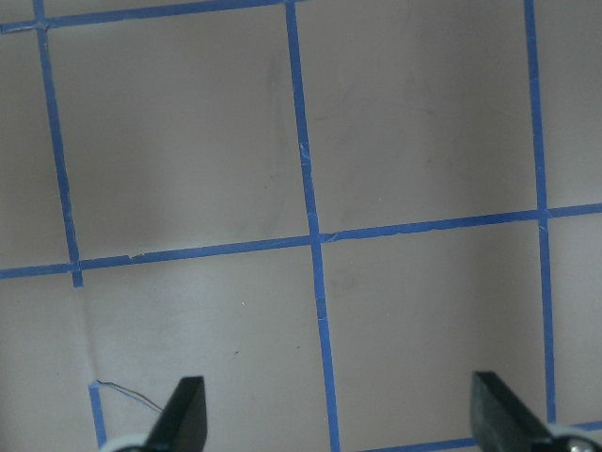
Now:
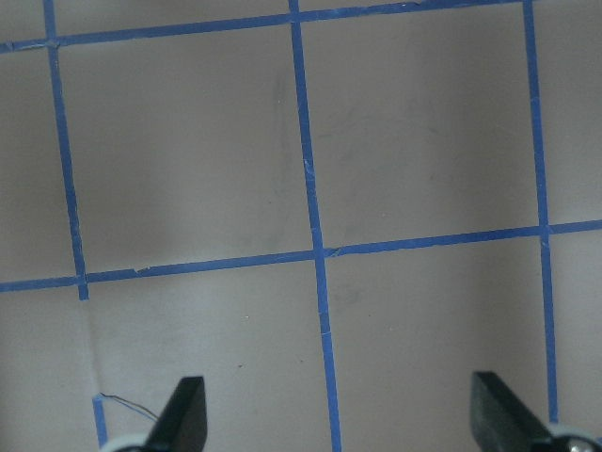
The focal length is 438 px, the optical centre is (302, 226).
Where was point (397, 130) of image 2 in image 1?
[394, 113]
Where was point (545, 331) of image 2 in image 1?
[543, 316]
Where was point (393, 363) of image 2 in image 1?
[390, 348]
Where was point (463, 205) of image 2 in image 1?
[461, 189]
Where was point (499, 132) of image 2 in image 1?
[497, 114]
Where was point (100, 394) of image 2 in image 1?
[96, 381]
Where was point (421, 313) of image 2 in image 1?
[419, 298]
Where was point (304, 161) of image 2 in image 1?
[299, 145]
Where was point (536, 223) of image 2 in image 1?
[535, 207]
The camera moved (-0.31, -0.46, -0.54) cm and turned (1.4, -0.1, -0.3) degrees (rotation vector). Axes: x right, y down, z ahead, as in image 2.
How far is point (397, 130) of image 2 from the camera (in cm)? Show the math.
In image 1: (394, 113)
Lens distortion: small
With the camera's turn undone = (394, 113) rotated by (-1.4, 0.1, 0.3) degrees = (395, 125)
Parallax in y = 125 - 130 = -5 px, too small to triangulate
Depth by eye: about 44.8 cm
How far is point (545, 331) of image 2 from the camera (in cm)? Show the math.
In image 1: (543, 316)
Lens distortion: small
With the camera's turn undone = (543, 316) rotated by (-1.4, 0.1, 0.3) degrees = (545, 329)
Parallax in y = 329 - 331 = -2 px, too small to triangulate
Depth by eye: about 46.8 cm
